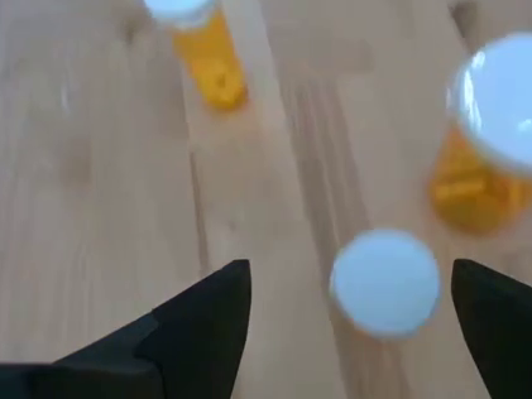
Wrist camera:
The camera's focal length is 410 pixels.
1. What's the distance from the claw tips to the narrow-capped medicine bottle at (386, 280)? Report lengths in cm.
1.1 centimeters
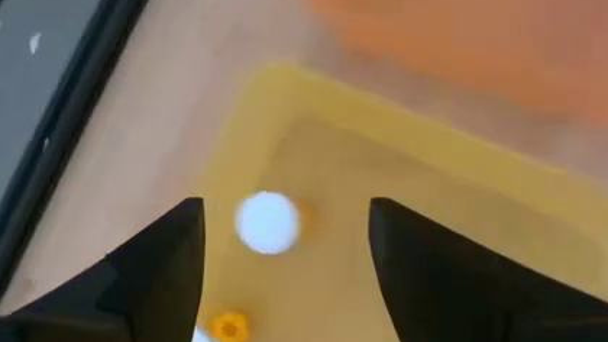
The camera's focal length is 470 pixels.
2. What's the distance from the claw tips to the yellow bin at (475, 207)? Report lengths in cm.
16.2 centimeters
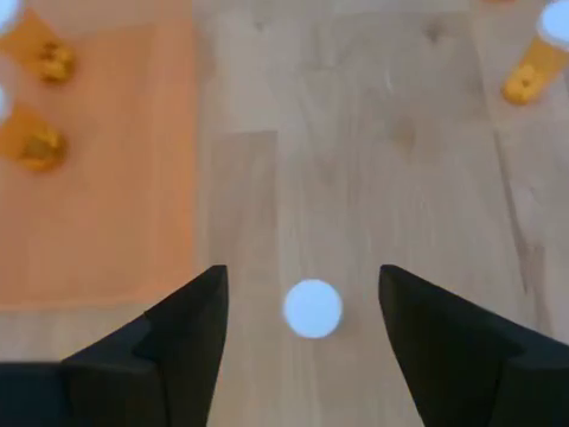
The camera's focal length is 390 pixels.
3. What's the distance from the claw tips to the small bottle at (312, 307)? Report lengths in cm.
6.8 centimeters
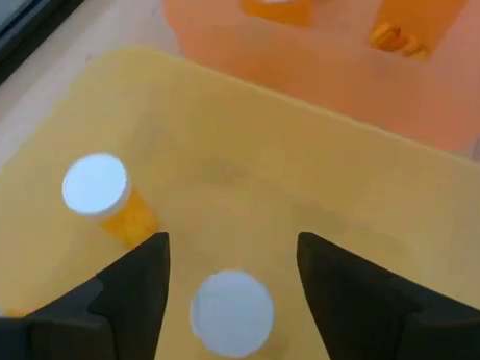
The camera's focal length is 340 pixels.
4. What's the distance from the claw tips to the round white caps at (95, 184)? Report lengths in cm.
6.0 centimeters
